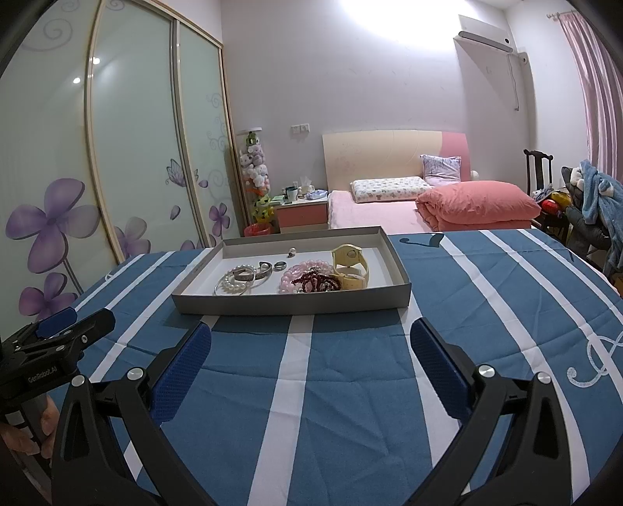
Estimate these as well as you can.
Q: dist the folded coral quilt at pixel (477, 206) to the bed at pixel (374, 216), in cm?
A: 68.5
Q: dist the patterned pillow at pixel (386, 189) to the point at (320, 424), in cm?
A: 185.8
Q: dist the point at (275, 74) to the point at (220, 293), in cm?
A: 235.2
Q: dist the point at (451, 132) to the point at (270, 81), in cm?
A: 186.1
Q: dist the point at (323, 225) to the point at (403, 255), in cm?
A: 170.6
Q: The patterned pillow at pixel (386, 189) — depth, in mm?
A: 1801
